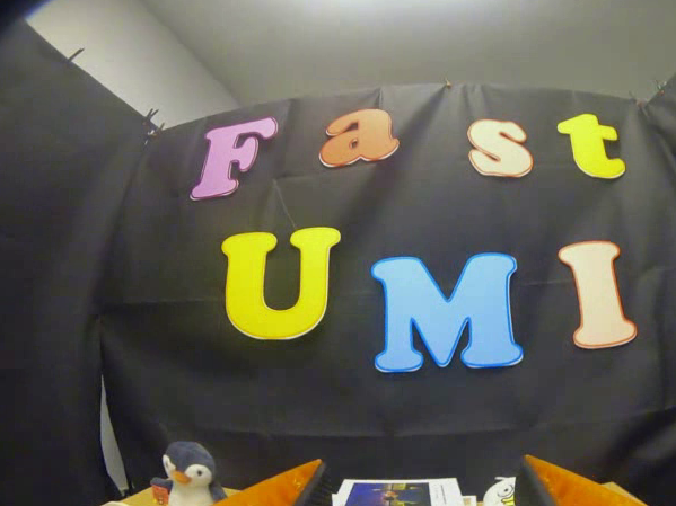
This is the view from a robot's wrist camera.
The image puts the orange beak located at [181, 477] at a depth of 0.515 metres.
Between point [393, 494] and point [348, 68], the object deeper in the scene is point [348, 68].
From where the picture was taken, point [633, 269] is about 0.749 metres away.
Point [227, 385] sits 0.947 metres from the camera.
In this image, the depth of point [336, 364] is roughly 0.896 metres.
